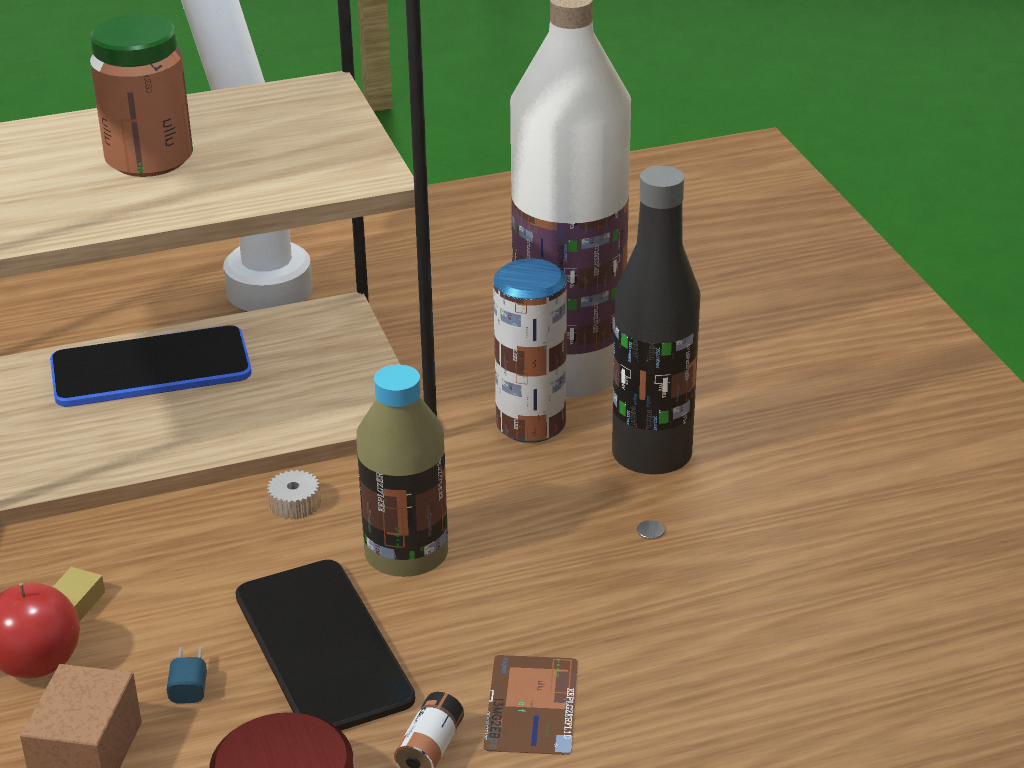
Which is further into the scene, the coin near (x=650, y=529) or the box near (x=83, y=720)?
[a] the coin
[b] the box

a

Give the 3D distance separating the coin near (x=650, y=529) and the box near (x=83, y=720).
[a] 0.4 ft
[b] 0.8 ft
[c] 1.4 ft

c

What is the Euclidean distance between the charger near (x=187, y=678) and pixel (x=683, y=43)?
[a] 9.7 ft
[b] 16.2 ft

a

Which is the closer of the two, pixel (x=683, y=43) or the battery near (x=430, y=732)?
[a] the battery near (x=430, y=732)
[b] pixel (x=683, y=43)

a

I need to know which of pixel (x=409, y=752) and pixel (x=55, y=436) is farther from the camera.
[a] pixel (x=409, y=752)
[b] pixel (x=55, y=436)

b

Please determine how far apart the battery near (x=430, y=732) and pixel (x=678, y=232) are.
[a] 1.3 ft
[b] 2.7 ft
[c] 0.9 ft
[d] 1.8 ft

a

